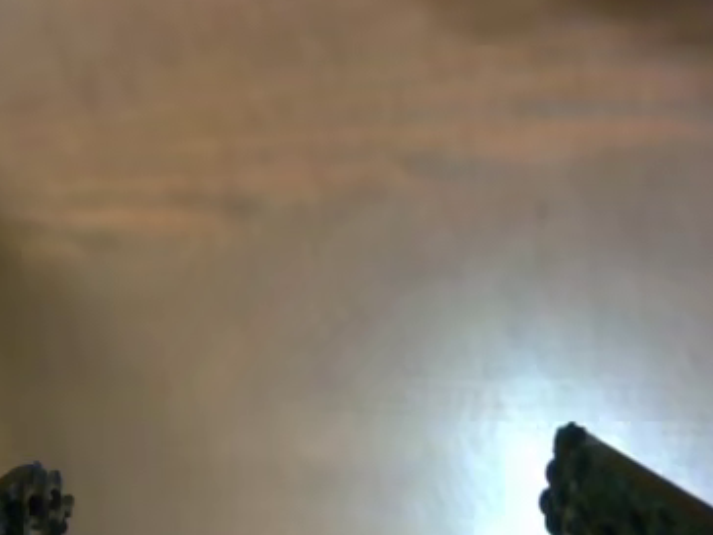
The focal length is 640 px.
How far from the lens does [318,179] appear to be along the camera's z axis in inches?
9.89

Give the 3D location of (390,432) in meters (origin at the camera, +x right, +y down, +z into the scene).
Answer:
(0.013, 0.065, 0.255)

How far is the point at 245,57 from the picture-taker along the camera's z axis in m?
0.255

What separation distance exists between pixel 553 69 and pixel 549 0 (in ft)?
0.071

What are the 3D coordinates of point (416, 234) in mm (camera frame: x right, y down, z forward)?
(21, -12, 240)

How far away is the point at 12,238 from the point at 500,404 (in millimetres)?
258

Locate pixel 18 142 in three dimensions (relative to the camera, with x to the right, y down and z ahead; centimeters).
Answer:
(-17.5, -6.5, 31.0)

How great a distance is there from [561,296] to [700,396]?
51 mm

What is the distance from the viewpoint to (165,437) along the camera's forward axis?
11.81 inches

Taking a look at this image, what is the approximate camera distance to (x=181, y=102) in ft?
0.884

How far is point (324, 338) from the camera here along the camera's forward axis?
0.853 ft

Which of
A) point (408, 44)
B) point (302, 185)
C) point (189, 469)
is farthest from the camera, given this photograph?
point (189, 469)

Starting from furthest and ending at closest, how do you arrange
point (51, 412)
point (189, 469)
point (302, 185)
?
point (51, 412)
point (189, 469)
point (302, 185)

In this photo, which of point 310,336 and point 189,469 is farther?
point 189,469

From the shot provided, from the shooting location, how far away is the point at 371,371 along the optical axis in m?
0.254

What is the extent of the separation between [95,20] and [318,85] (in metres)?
0.119

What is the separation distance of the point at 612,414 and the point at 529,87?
112 mm

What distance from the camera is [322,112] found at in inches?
9.71

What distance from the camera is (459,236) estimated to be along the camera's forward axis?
0.234 meters

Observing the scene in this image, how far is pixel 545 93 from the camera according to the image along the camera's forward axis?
0.217 m

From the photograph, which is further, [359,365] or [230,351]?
[230,351]

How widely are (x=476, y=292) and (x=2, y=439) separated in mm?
289

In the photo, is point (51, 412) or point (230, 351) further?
point (51, 412)
